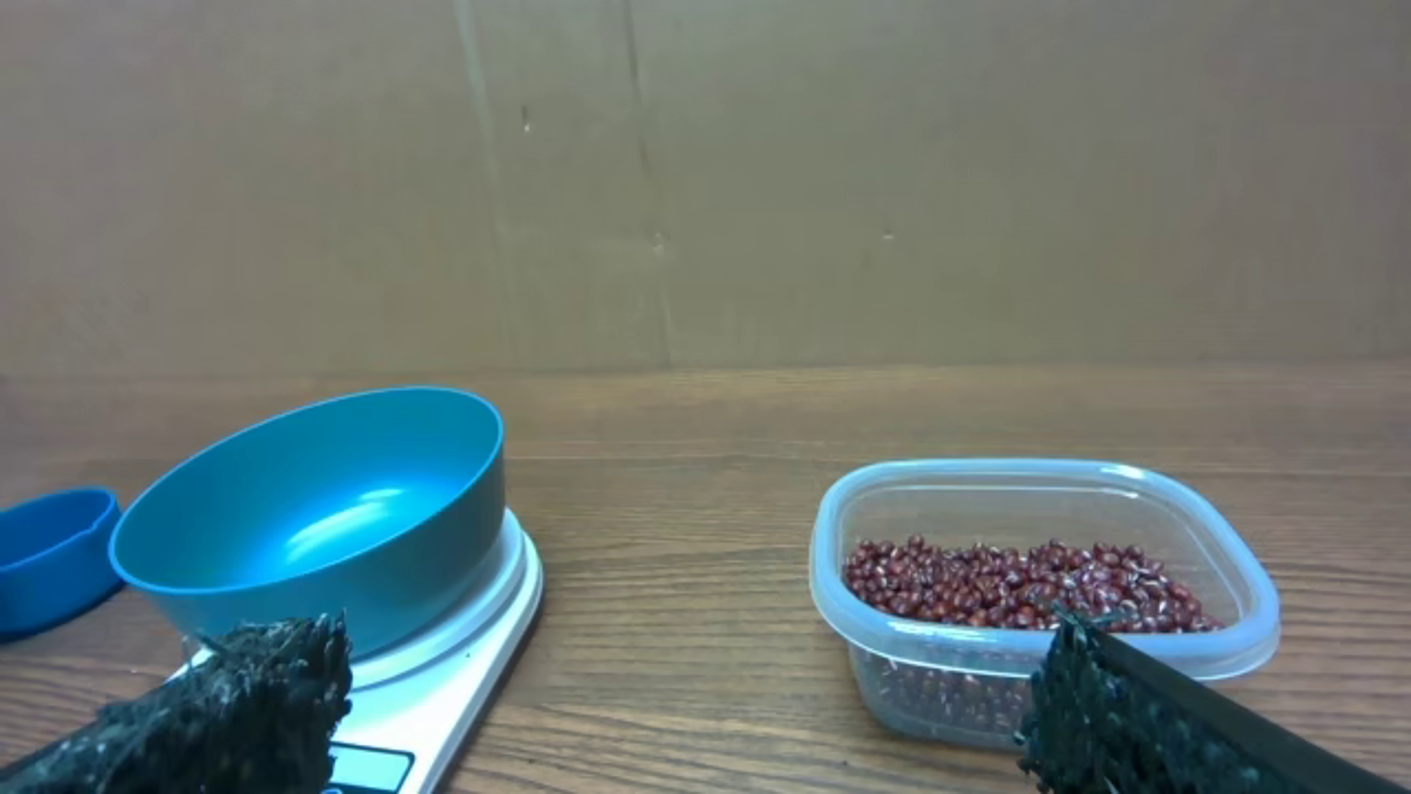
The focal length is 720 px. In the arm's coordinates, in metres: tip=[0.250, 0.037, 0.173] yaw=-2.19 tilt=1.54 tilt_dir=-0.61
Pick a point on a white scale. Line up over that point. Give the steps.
White scale: pixel (428, 682)
Where the gripper would land: below the image
Error right in the image ≈ -0.137 m
Error up in the image ≈ 0.154 m
Image right, in the arm's axes = (cos(yaw), sin(yaw)) = (cos(-2.19), sin(-2.19)) = (-0.580, -0.814)
Image up, in the arm's axes = (-sin(yaw), cos(yaw)) = (0.814, -0.580)
Move = error right × image right + error up × image up = -0.137 × (-0.580, -0.814) + 0.154 × (0.814, -0.580) = (0.205, 0.022) m
New position = tip + move = (0.250, 0.037) + (0.205, 0.022) = (0.455, 0.059) m
Length of the move = √(0.205² + 0.022²) = 0.206 m
Lined up before moving (within 0.02 m)? 0.206 ≥ 0.02, so no
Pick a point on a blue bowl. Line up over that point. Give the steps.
Blue bowl: pixel (331, 514)
Where the gripper would land: below the image
Error right in the image ≈ -0.222 m
Error up in the image ≈ 0.254 m
Image right, in the arm's axes = (cos(yaw), sin(yaw)) = (cos(-2.19), sin(-2.19)) = (-0.580, -0.814)
Image up, in the arm's axes = (-sin(yaw), cos(yaw)) = (0.814, -0.580)
Move = error right × image right + error up × image up = -0.222 × (-0.580, -0.814) + 0.254 × (0.814, -0.580) = (0.336, 0.033) m
New position = tip + move = (0.250, 0.037) + (0.336, 0.033) = (0.586, 0.070) m
Length of the move = √(0.336² + 0.033²) = 0.338 m
Lined up before moving (within 0.02 m)? 0.338 ≥ 0.02, so no
